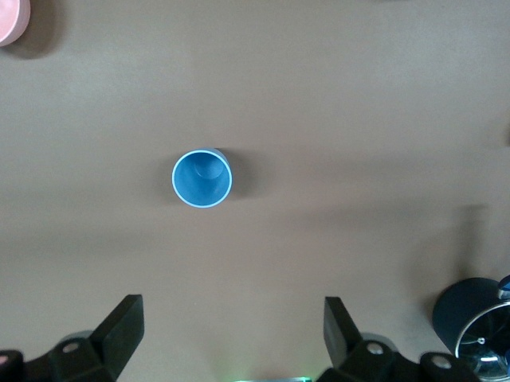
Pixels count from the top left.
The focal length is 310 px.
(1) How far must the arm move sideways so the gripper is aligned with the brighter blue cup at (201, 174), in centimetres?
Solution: 7.8 cm to the left
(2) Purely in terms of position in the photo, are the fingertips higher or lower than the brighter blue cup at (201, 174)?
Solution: lower
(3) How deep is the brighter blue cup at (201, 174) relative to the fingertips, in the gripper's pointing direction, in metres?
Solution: 0.353 m
